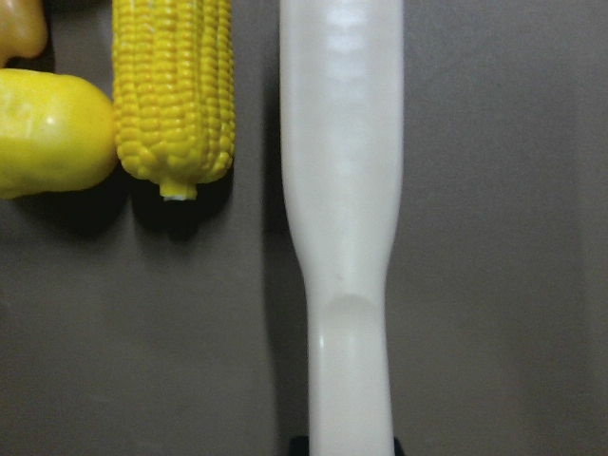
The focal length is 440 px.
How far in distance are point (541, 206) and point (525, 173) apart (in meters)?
0.018

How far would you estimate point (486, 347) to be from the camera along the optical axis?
0.211 m

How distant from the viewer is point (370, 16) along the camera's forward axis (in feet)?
0.427

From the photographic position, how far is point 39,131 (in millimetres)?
175

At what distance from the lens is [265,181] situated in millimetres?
218

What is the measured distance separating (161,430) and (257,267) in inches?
3.81

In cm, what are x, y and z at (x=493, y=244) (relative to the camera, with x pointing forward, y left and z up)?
(21.0, -9.0, -0.9)

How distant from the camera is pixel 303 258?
5.26 inches

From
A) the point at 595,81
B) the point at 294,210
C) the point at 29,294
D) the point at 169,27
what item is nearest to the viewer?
the point at 294,210

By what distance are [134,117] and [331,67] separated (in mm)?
87

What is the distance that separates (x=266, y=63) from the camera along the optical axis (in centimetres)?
21.8

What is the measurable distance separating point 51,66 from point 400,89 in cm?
18.7

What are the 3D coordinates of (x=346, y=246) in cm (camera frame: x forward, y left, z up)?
(12.9, -1.2, -0.6)

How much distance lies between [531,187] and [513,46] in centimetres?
6.8

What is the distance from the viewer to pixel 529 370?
20.9 cm

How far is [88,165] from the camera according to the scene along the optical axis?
0.604ft

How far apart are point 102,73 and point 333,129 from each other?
0.503 ft

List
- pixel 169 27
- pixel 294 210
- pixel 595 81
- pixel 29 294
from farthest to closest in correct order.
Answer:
pixel 29 294 > pixel 595 81 > pixel 169 27 > pixel 294 210

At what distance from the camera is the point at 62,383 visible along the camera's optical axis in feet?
0.743

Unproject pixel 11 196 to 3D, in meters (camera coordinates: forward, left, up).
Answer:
(0.197, 0.132, 0.014)

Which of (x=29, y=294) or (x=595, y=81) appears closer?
(x=595, y=81)

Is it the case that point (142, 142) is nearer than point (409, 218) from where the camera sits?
Yes

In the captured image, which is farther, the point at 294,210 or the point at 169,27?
the point at 169,27
